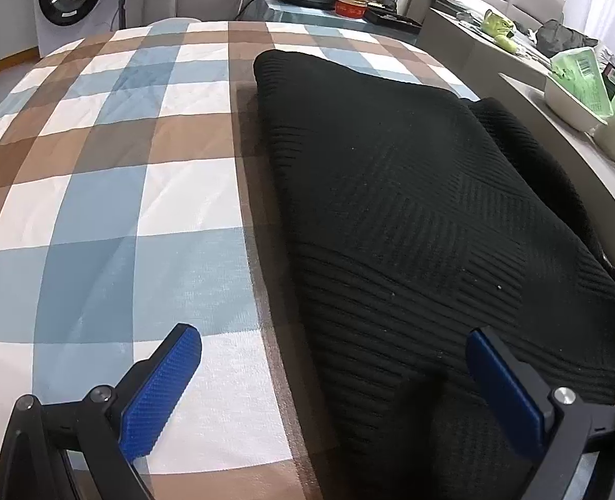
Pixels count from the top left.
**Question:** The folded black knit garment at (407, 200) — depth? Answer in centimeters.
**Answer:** 18.6 cm.

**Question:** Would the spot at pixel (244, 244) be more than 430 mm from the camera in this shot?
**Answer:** No.

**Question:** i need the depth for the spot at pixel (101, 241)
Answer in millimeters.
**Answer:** 174 mm.

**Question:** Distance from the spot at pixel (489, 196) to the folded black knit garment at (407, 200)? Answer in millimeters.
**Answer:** 87 mm.

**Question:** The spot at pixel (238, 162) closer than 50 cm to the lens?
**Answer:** Yes.

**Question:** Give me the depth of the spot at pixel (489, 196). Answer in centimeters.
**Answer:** 21.7 cm.

